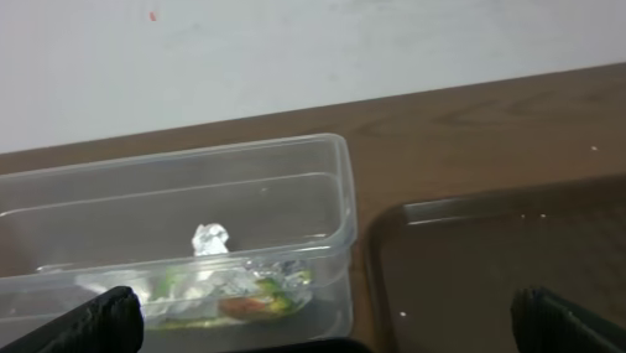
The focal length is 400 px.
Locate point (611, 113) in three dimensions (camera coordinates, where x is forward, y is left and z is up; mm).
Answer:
(470, -362, 76)

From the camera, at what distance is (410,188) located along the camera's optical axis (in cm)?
40.6

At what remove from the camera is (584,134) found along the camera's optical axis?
44.0 centimetres

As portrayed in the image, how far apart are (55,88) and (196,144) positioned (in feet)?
0.762

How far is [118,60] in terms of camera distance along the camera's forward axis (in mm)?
575

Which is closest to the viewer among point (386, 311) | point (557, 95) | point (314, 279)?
point (314, 279)

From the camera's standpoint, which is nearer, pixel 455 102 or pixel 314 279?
pixel 314 279

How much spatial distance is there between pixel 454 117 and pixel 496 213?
8.14 inches

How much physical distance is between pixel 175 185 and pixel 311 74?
1.044ft

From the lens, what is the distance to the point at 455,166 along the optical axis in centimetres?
42.6

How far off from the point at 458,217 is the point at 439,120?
0.200 meters

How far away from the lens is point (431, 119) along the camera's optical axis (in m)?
0.525

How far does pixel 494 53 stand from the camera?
57.9 centimetres

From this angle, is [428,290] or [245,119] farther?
[245,119]

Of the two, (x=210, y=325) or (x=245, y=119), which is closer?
(x=210, y=325)

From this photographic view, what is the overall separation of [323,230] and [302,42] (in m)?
0.320

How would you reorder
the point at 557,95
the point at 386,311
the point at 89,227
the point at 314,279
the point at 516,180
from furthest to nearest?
the point at 557,95, the point at 516,180, the point at 89,227, the point at 386,311, the point at 314,279

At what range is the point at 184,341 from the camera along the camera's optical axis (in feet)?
0.873

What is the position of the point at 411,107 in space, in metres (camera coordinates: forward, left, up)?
(0.563, -0.139, 0.098)

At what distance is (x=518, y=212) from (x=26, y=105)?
0.678 metres

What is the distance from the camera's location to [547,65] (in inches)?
23.19

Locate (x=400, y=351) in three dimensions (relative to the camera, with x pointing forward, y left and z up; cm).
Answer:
(25.7, -5.6, -11.1)

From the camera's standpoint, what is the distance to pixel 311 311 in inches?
10.00
